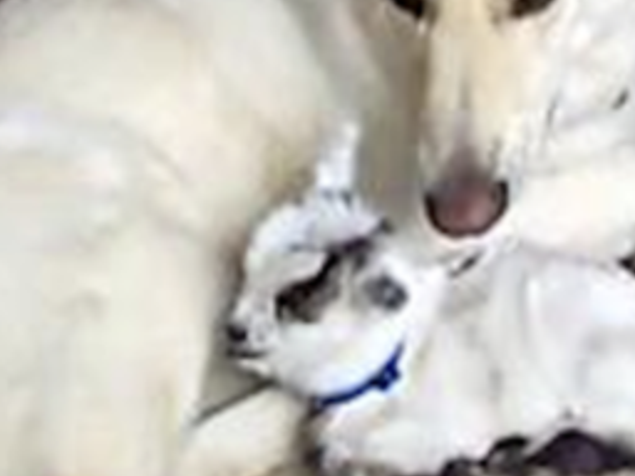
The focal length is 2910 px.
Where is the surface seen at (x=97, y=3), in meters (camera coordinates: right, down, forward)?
(-0.16, -0.17, 2.15)

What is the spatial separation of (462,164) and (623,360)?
0.20 meters

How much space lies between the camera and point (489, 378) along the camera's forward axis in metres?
1.99

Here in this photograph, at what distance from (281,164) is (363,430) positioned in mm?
247

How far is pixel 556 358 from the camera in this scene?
1986 mm

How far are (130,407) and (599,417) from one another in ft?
1.15

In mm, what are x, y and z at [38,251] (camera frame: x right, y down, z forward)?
(-184, 9, 1924)

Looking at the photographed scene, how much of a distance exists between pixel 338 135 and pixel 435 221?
6.9 inches

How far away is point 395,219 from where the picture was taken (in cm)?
205

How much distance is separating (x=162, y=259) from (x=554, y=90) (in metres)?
0.30

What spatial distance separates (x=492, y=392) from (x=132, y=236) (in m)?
0.27

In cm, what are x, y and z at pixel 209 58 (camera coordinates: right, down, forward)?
(-8, -13, 212)

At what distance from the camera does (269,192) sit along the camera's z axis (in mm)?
2119

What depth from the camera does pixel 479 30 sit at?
1961 mm

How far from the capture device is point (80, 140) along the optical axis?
6.68ft

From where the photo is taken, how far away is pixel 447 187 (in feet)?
6.30

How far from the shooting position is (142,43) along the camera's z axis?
6.95ft

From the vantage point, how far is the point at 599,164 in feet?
7.07
